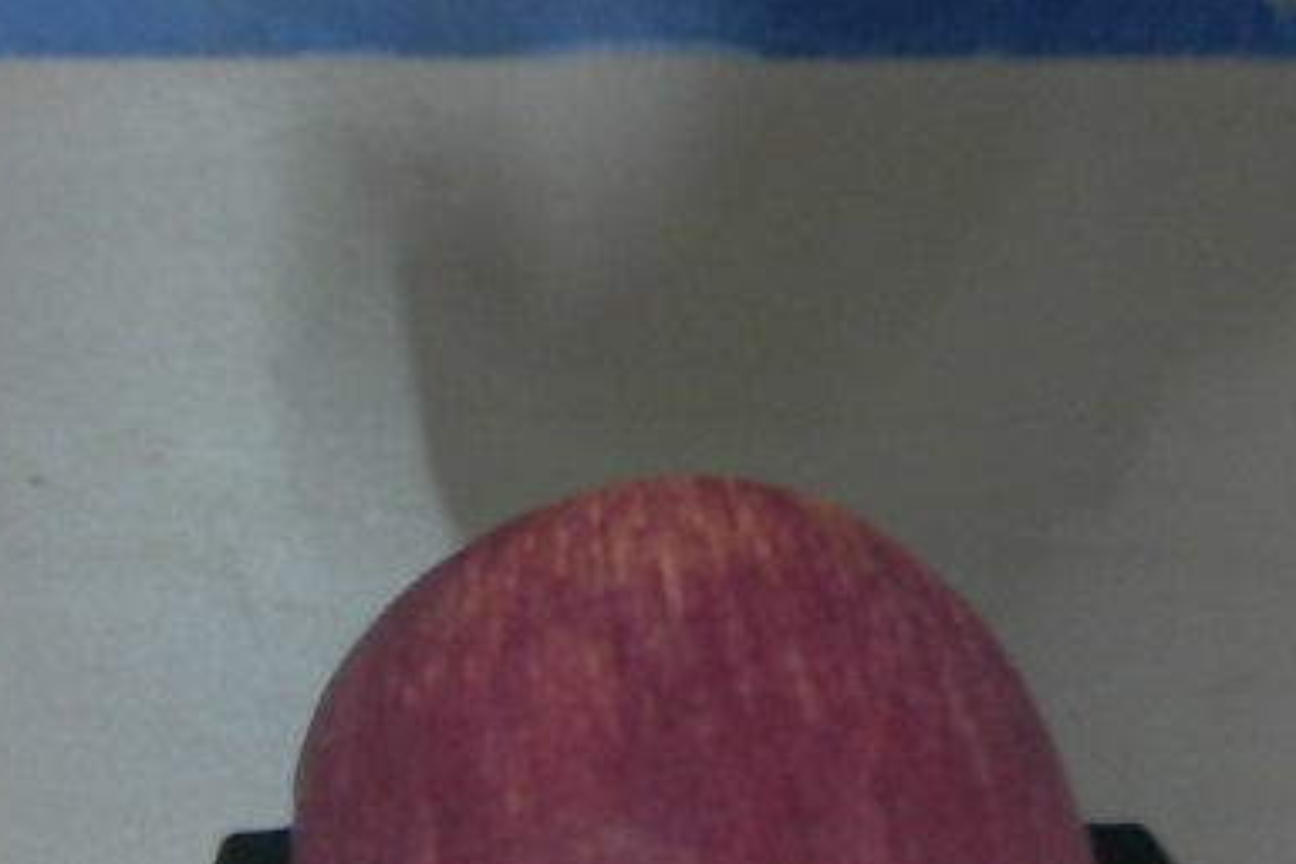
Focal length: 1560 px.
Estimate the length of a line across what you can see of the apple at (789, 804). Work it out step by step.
Actual size ≈ 7.0 cm
Edge pixels: (298, 804), (1071, 804)
Size in pixels = 1071 - 298 = 773 px
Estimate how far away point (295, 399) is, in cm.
19.4
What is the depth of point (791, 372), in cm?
19.2
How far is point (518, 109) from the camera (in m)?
0.180
